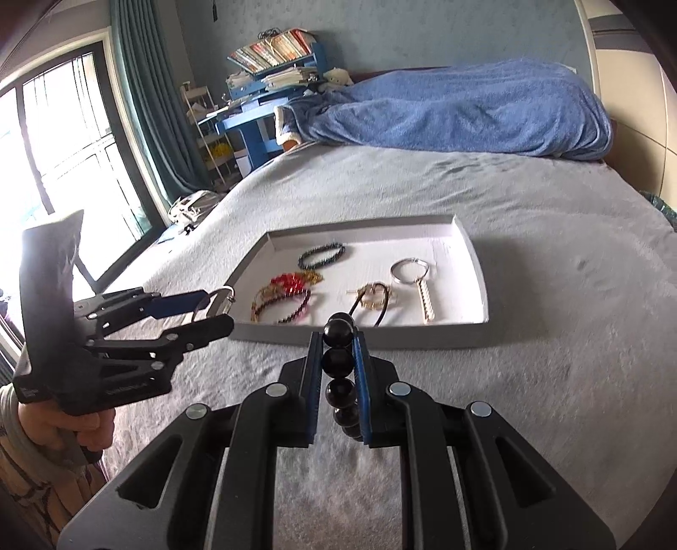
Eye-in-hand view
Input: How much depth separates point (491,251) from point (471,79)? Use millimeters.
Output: 423 mm
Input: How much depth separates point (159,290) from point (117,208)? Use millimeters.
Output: 1053 mm
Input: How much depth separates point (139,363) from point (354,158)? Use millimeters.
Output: 685 mm
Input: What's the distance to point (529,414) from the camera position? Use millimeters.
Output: 143 mm
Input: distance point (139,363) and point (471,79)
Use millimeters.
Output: 1258 mm
